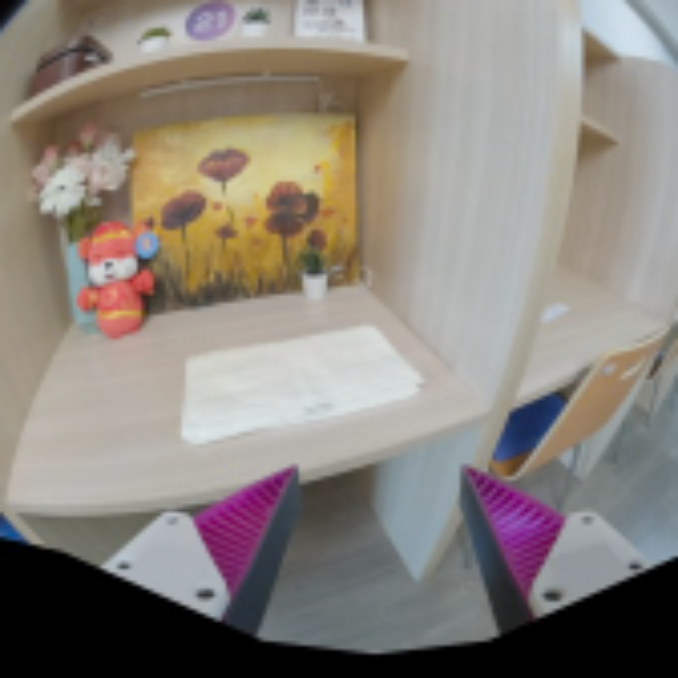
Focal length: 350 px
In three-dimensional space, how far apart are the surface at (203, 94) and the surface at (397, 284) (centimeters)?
About 59.3 centimeters apart.
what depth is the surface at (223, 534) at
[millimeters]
Close to 96 millimeters.
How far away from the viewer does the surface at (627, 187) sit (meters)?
Somewhere near 0.715 meters.
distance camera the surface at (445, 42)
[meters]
It's roughly 0.354 meters from the lens.
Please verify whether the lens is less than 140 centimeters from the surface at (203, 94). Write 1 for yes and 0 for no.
1
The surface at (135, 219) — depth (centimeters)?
Around 61.1 centimeters.
